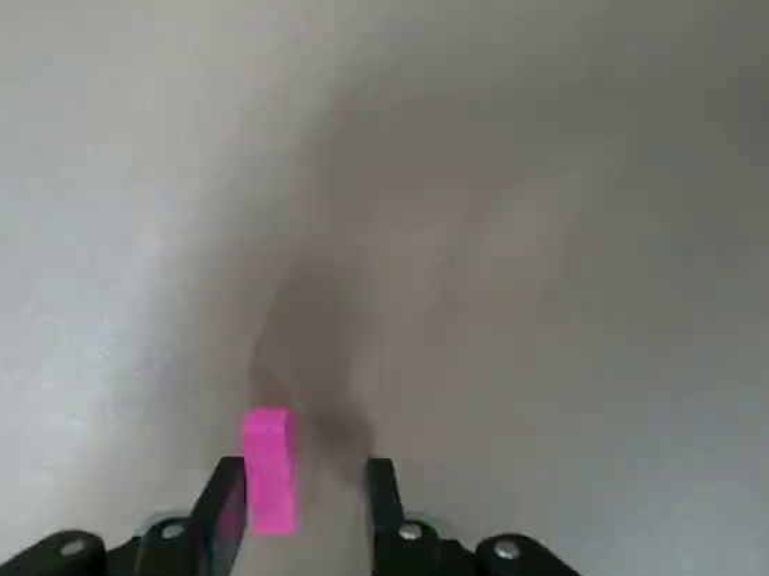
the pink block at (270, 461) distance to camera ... 15 centimetres
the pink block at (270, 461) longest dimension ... 4 centimetres
